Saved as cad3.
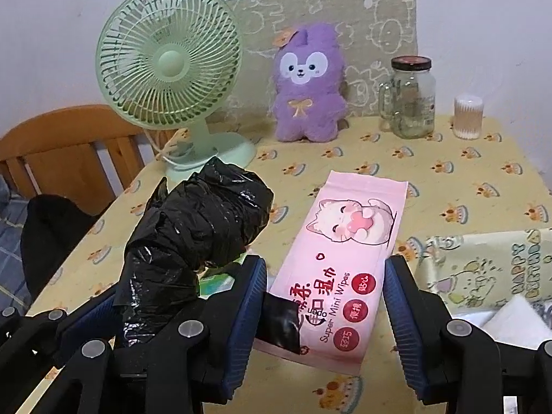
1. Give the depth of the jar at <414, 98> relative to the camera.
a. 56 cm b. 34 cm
a. 56 cm
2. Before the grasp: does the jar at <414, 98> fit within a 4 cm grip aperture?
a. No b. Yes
a. No
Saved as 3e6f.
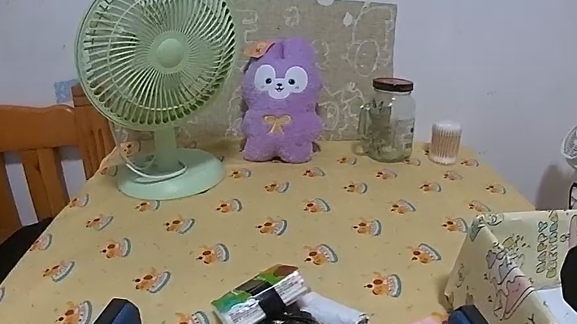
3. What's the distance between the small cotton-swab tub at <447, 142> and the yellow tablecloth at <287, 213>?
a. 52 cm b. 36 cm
b. 36 cm
